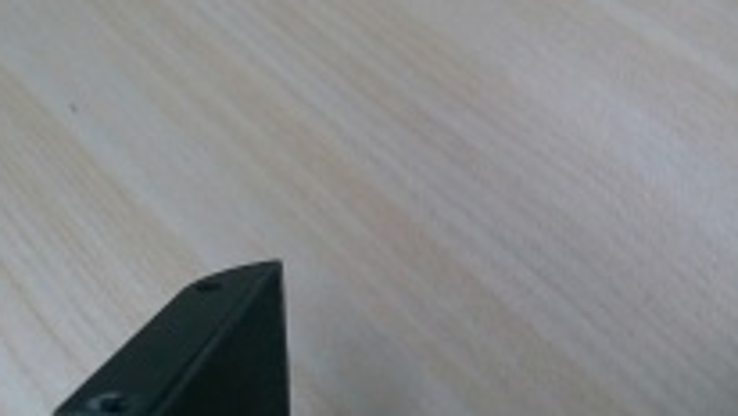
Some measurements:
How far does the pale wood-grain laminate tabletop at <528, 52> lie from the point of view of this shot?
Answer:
13.5 cm or so.
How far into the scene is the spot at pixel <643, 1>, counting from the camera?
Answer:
Somewhere near 13.5 cm.
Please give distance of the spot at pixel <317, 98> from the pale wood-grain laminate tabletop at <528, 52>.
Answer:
3.7 cm or so.
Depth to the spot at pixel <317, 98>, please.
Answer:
Depth: 13.8 cm.
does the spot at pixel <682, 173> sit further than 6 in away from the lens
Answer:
No
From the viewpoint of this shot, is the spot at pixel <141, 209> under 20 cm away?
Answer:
Yes
